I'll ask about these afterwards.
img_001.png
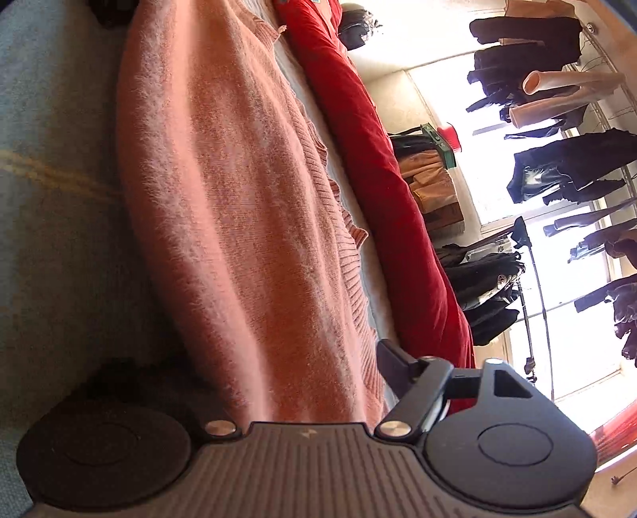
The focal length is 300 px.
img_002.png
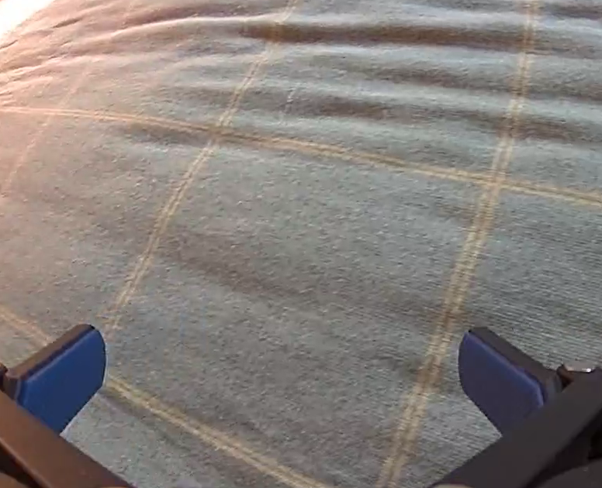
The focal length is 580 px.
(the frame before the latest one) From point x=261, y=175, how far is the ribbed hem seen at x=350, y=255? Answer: 13.8 cm
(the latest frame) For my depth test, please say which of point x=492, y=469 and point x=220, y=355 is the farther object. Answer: point x=220, y=355
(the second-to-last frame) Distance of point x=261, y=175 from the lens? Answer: 16.3 cm
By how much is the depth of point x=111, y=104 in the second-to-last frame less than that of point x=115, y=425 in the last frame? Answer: 17.0 cm
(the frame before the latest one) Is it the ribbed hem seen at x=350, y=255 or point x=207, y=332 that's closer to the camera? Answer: point x=207, y=332
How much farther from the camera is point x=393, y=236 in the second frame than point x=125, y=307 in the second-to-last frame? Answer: 16.7 cm
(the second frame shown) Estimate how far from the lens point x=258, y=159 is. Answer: 30.8 cm
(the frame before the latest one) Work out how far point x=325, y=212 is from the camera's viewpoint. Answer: 23.7 cm
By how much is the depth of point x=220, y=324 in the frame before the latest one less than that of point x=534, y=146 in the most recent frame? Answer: 15.1 cm
